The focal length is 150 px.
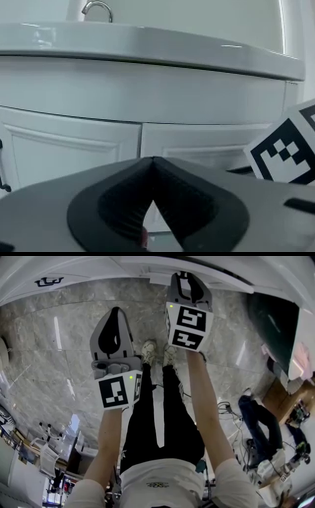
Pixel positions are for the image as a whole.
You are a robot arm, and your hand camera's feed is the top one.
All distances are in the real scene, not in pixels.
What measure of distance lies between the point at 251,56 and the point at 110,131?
0.266 metres

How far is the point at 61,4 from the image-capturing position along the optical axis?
496mm

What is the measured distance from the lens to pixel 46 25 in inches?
5.83

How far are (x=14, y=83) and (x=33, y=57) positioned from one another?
0.059 m

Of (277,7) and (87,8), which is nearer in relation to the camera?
(87,8)

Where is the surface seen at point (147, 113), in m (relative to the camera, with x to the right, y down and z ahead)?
(-0.016, -0.019, 0.227)

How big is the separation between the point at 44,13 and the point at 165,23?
2.281ft

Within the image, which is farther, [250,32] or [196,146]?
[250,32]

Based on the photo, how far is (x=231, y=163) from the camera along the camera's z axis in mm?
263

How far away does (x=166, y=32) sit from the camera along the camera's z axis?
0.590ft

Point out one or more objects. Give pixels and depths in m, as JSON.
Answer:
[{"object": "vanity", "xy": [103, 68], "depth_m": 0.198}, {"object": "tap", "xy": [96, 2], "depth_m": 0.435}]

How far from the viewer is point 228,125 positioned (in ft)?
0.820

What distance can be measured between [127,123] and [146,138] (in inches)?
1.44

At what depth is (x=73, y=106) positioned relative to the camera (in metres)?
0.210

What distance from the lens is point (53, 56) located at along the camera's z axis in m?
0.178

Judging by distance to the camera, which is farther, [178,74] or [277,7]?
[277,7]

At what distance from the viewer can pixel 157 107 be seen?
226mm

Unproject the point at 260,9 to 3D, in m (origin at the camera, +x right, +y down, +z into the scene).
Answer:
(0.808, -0.828, 0.766)
